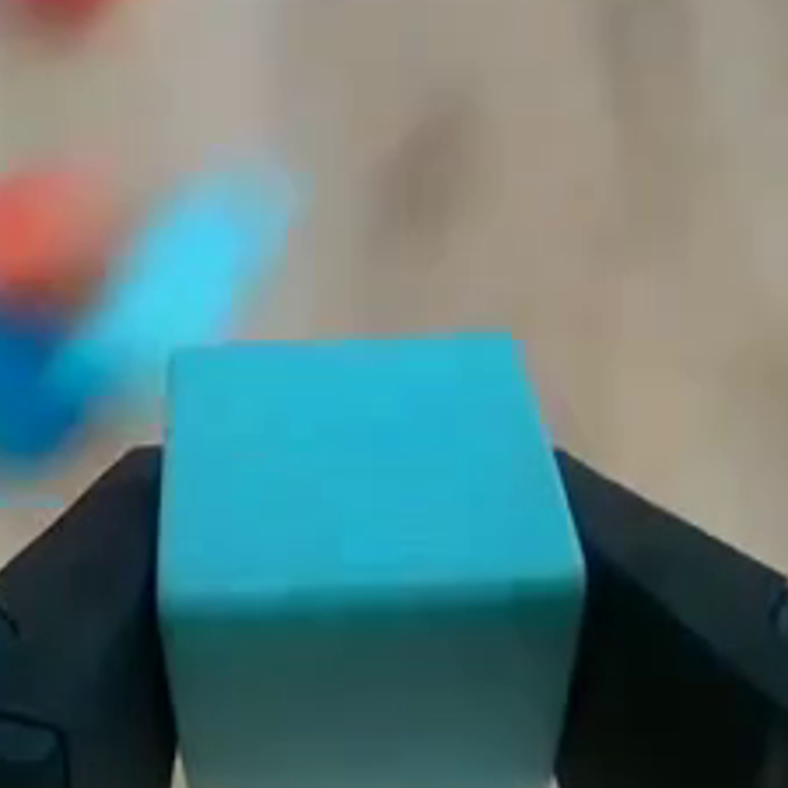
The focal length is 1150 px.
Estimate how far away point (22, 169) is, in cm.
32.2
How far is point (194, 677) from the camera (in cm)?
8.2
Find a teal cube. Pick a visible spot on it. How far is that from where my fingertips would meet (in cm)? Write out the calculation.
Where the fingertips would meet: pixel (365, 496), depth ≈ 10.9 cm
Teal cube: pixel (365, 562), depth ≈ 8.0 cm
Forward = object depth − fingertip depth = 8.0 − 10.9 = -2.9 cm
Right of the fingertips ≈ -0.3 cm
Down from the fingertips ≈ 0.0 cm
Distance = √(forward² + right² + down²) = √((-2.9)² + (-0.3)² + 0.0²) = 2.9 cm
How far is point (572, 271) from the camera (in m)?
0.307
